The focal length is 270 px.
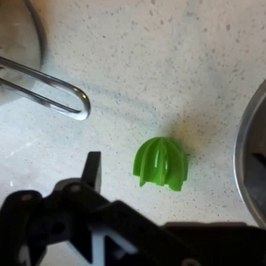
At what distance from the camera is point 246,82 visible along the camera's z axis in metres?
0.25

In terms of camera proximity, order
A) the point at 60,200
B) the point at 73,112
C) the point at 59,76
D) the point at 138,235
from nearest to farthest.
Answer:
the point at 138,235 < the point at 60,200 < the point at 73,112 < the point at 59,76

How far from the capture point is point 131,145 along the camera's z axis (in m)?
0.34

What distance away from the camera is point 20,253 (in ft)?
0.26

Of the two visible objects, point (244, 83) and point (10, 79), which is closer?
point (244, 83)

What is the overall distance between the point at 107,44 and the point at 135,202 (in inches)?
8.23

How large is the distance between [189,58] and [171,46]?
0.071 feet

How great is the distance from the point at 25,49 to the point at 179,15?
17.2 centimetres

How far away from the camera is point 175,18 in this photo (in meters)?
0.26

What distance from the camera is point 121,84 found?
1.010ft

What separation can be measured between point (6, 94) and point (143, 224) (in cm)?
28.0

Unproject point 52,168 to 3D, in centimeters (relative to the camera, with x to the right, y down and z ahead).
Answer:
(-12.5, 5.5, 41.6)

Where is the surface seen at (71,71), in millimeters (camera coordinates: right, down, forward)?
(-76, -76, 330)

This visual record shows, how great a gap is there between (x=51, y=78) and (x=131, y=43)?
4.31 inches

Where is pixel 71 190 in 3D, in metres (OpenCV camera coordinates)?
(-0.026, 0.024, 0.113)

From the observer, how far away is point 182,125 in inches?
11.72

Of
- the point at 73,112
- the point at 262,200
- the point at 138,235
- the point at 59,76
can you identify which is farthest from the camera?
the point at 59,76

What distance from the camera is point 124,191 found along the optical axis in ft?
1.22

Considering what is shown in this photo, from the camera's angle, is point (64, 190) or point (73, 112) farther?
point (73, 112)

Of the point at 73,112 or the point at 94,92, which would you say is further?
the point at 94,92

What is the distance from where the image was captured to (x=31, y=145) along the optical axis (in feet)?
1.37

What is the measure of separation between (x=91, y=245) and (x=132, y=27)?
0.766 feet

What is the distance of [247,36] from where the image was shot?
24.0 centimetres
